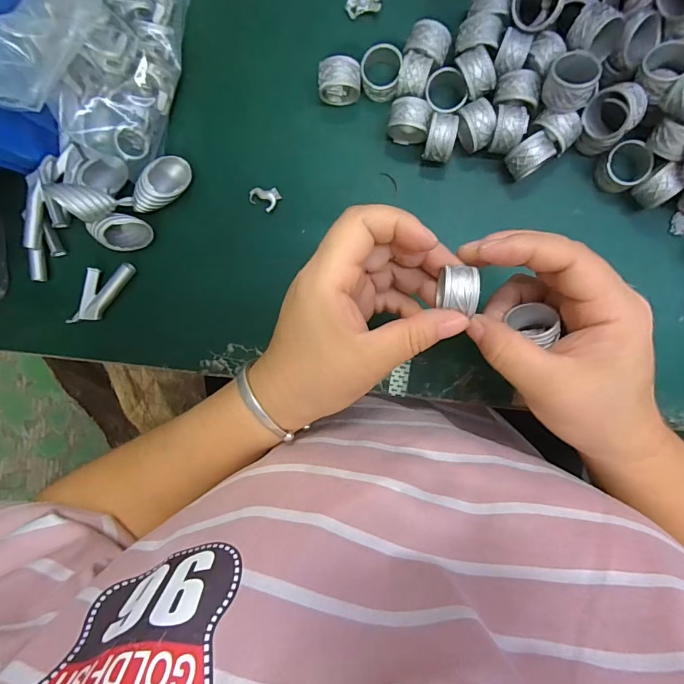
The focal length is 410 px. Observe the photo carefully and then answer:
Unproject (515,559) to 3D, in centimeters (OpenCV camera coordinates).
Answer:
(7.7, 9.7, 18.1)

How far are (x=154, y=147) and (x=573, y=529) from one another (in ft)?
1.133

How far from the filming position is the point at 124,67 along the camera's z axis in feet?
0.861

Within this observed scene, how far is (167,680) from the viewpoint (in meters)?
0.113

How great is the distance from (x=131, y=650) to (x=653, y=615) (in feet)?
0.601

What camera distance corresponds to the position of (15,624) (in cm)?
14.8

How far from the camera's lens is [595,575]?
169 millimetres

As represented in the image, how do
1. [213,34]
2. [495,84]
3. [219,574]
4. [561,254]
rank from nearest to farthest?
[219,574], [561,254], [495,84], [213,34]

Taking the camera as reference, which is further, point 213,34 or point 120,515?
point 213,34

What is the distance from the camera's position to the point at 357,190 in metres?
0.294

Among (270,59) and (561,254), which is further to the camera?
(270,59)

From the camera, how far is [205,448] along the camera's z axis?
217mm

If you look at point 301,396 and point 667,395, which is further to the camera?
point 667,395

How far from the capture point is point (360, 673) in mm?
131

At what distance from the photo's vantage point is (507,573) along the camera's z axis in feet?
0.575

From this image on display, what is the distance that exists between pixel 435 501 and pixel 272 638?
0.327ft

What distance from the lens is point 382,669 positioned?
132 millimetres

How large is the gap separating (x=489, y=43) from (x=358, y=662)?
1.062ft

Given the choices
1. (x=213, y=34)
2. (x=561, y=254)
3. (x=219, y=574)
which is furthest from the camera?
(x=213, y=34)

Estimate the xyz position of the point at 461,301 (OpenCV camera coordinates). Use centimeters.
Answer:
(5.9, -2.0, 20.5)

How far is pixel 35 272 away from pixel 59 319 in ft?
0.123

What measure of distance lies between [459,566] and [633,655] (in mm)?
63

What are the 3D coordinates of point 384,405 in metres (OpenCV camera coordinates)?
(0.030, 0.046, 0.292)
